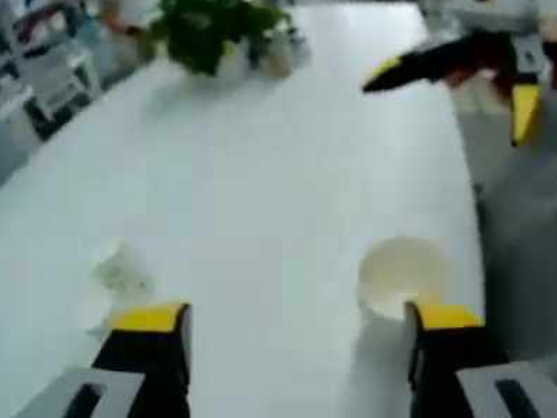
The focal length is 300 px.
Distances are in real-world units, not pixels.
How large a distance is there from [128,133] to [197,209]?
0.404 meters

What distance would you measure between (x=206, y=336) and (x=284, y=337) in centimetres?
8.4

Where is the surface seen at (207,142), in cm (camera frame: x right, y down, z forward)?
(-14.0, -12.9, 57.4)

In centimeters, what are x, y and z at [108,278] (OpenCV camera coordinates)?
(-19.1, 8.2, 29.5)

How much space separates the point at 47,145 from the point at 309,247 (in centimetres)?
97.0

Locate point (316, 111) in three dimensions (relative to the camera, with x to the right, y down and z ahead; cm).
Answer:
(7.8, -19.8, 58.7)

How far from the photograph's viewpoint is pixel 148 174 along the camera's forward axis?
1.746 feet

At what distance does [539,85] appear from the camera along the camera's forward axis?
0.135 meters

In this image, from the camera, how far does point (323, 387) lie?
24.3 centimetres

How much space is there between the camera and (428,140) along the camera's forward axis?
0.459m

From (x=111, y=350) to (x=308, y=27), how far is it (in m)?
1.372

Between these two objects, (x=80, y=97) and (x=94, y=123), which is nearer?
(x=94, y=123)

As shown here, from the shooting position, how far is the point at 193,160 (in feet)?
1.757

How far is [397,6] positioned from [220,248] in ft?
5.814

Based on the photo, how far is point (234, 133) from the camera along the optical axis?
577mm

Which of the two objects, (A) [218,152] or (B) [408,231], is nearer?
(B) [408,231]

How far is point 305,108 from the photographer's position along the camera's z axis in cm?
60.2

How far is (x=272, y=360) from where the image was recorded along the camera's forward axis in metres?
0.270

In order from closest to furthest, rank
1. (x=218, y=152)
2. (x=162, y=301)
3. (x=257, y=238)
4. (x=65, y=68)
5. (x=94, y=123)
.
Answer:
(x=162, y=301) < (x=257, y=238) < (x=218, y=152) < (x=94, y=123) < (x=65, y=68)

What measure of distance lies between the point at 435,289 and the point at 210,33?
68.3 cm

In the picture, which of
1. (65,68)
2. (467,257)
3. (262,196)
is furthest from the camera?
(65,68)

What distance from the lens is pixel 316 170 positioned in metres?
0.457

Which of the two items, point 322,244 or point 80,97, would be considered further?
point 80,97
